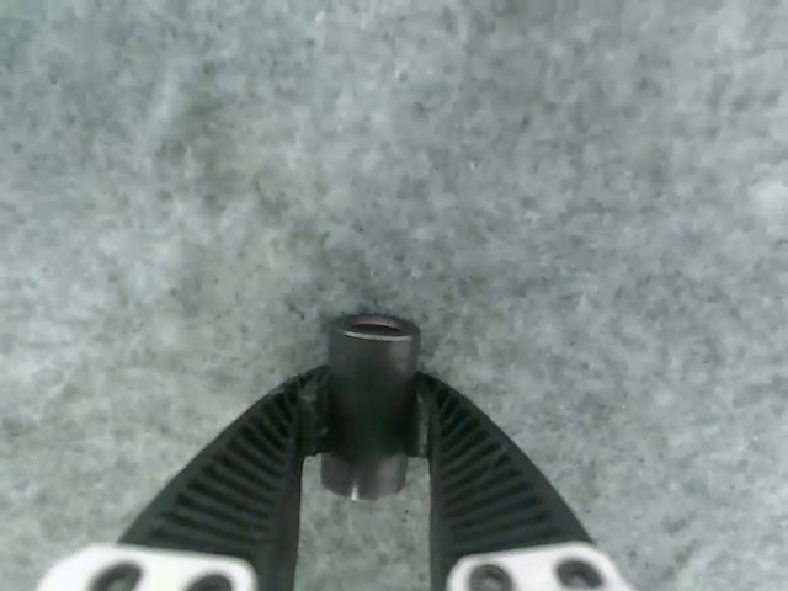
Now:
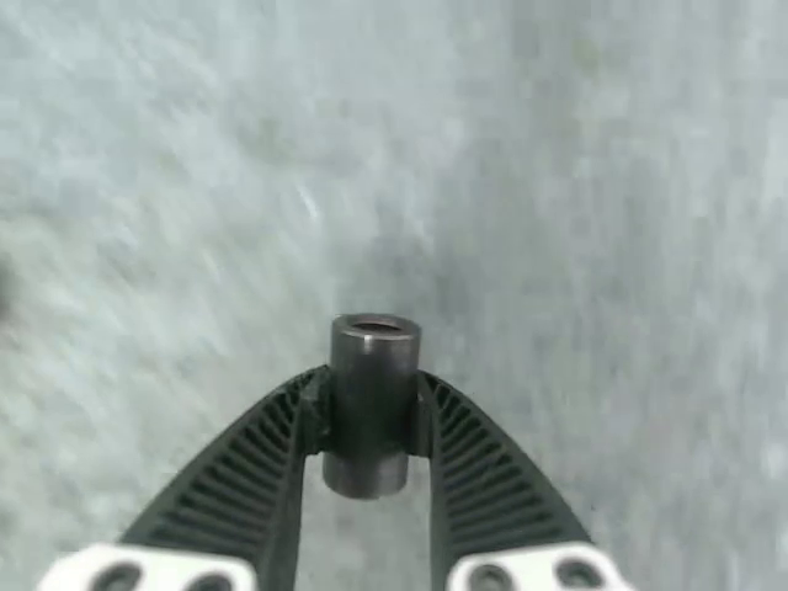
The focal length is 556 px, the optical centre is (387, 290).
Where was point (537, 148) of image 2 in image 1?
out of view
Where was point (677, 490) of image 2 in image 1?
[634, 258]
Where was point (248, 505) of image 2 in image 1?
on the gripper
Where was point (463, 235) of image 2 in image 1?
out of view
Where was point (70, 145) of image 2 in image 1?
out of view
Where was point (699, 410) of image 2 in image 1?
[652, 142]
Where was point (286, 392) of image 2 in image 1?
on the gripper
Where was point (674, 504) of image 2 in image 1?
[631, 277]
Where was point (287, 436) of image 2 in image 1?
on the gripper
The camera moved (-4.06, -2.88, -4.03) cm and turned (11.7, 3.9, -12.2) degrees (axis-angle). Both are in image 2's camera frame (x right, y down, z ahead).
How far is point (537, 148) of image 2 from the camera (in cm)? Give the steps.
Match in image 1: out of view, so can't triangulate
Depth by eye ≈ 15.5 cm
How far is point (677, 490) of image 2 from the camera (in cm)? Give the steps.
Match in image 1: (634, 258)
Lens distortion: small
Corrected for the turn = (634, 258) rotated by (-11.7, -3.9, 12.2) degrees = (583, 420)
Disparity in x = 583 - 677 = -94 px
Pixels from centre = 583 - 387 = 196 px
Depth = (focal length · move right - pixels from centre · move ahead) / disparity = (556 · (-4.06) - 196 · (-4.03)) / (-94) = (-2257.36 - (-789.88)) / (-94) = -1467.48 / (-94) = 15.6 cm
